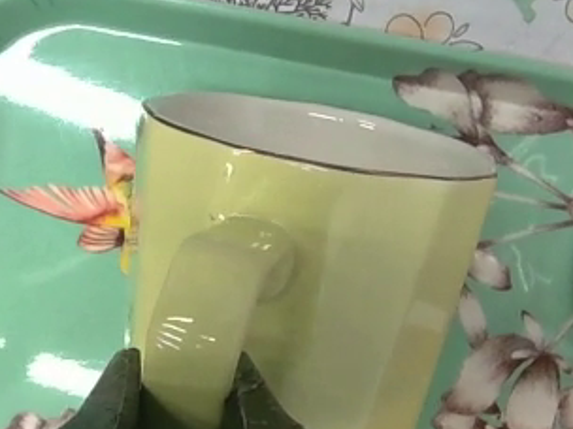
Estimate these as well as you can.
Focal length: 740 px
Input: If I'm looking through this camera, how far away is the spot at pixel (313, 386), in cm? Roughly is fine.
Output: It's about 15 centimetres away.
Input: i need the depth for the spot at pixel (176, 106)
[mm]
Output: It's roughly 176 millimetres from the lens.
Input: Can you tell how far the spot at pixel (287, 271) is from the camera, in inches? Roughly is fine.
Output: It's 6 inches away.
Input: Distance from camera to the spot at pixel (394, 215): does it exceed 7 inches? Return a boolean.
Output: False
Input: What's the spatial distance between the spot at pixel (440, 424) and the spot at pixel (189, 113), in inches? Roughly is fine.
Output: Estimated: 6 inches.
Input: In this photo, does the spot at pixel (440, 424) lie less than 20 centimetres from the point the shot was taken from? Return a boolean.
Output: False
